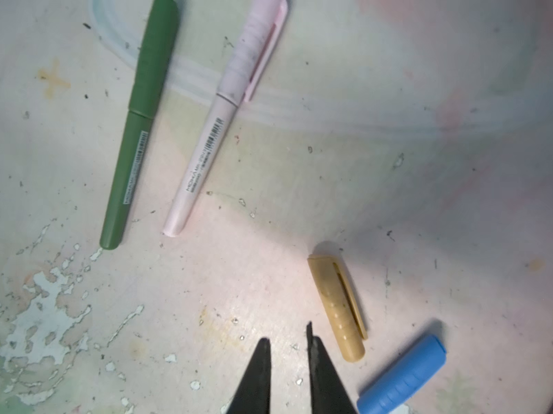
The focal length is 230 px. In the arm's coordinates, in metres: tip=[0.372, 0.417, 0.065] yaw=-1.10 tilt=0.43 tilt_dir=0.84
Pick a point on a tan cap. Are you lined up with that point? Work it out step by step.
Tan cap: at (330, 279)
Spot straight below the gripper: (296, 300)
Offset right in the picture ≈ 0.019 m
Offset up in the picture ≈ 0.015 m
Picture right, in the arm's axes = (cos(yaw), sin(yaw)) = (cos(-1.10), sin(-1.10)) = (0.454, -0.891)
Picture up, in the arm's axes = (-sin(yaw), cos(yaw)) = (0.891, 0.454)
Move = offset right * picture right + offset up * picture up = 0.019 * (0.454, -0.891) + 0.015 * (0.891, 0.454) = (0.022, -0.010) m
New position = tip + move = (0.372, 0.417) + (0.022, -0.010) = (0.394, 0.407) m
Distance to move = sqrt(0.022^2 + (-0.010)^2) = 0.024 m
Lined up (within 0.02 m)? 0.024 >= 0.02, so no
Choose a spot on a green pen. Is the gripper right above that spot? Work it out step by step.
Green pen: at (164, 13)
Spot straight below the gripper: (296, 300)
Offset right in the picture ≈ -0.069 m
Offset up in the picture ≈ 0.149 m
Picture right, in the arm's axes = (cos(yaw), sin(yaw)) = (cos(-1.10), sin(-1.10)) = (0.454, -0.891)
Picture up, in the arm's axes = (-sin(yaw), cos(yaw)) = (0.891, 0.454)
Move = offset right * picture right + offset up * picture up = -0.069 * (0.454, -0.891) + 0.149 * (0.891, 0.454) = (0.101, 0.129) m
New position = tip + move = (0.372, 0.417) + (0.101, 0.129) = (0.473, 0.546) m
Distance to move = sqrt(0.101^2 + 0.129^2) = 0.164 m
Lined up (within 0.02 m)? 0.164 >= 0.02, so no
